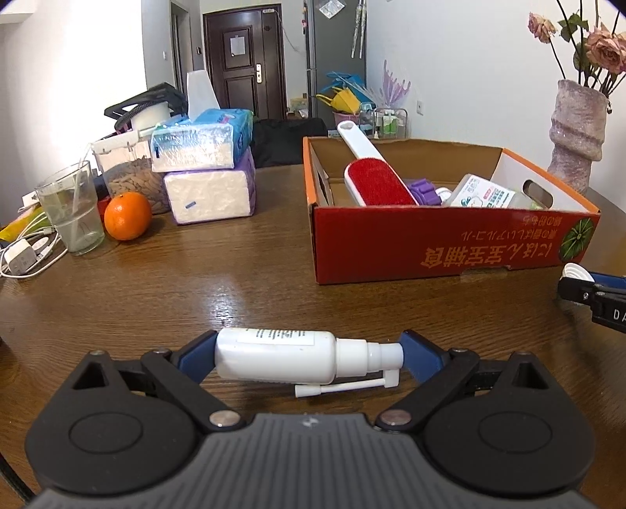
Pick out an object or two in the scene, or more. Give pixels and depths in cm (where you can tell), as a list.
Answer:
- white spray bottle [282, 358]: 12.8 cm
- glass [72, 213]
- red lint brush [375, 180]: 28.7 cm
- wooden counter [234, 282]: 24.5 cm
- clear labelled bottle [485, 193]

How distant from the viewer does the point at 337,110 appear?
239.3 centimetres

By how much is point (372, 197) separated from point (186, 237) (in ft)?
0.678

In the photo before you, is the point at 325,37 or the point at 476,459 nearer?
the point at 476,459

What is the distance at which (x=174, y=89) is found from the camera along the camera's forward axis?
307 millimetres

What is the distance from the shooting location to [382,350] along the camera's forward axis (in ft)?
0.442

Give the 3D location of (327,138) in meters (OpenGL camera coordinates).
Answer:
(0.021, 0.167, -0.374)

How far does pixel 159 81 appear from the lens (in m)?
2.098

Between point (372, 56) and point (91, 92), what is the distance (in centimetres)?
256.1

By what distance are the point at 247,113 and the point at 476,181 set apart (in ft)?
0.990

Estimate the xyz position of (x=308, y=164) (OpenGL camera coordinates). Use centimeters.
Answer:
(-0.3, 9.2, -26.7)

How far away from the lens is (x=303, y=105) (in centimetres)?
363.0

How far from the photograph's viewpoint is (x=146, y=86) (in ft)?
6.012

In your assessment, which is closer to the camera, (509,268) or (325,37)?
(509,268)

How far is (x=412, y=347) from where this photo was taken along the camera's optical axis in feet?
0.404

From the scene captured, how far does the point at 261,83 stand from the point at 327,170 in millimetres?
4282

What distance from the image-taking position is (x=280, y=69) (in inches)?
144.17
